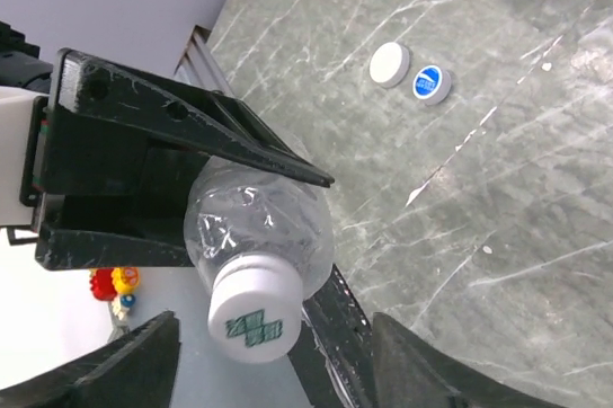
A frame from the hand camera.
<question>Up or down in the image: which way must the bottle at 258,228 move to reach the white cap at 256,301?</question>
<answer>Down</answer>
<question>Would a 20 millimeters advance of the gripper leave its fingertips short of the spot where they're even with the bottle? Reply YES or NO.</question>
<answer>YES</answer>
